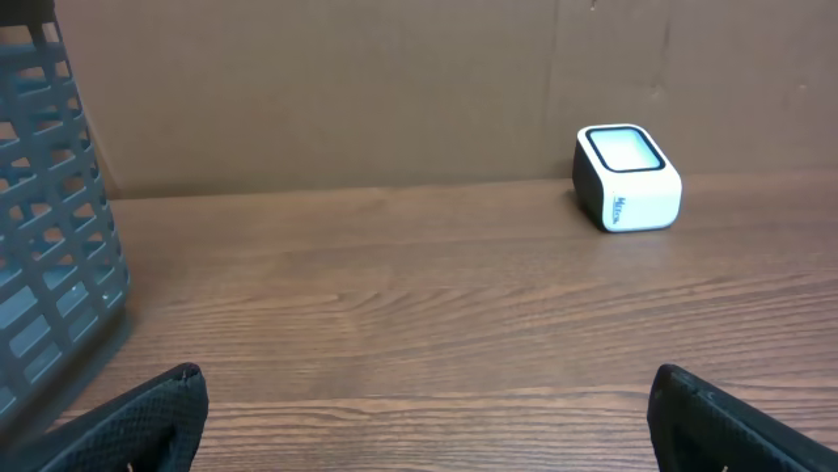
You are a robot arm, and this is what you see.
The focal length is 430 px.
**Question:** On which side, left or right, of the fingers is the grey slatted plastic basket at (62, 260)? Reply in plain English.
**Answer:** Looks like left.

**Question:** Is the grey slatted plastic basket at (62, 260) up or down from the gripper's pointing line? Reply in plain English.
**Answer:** You'd move down.

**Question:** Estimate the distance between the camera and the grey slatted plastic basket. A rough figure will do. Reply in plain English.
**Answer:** About 28 cm.

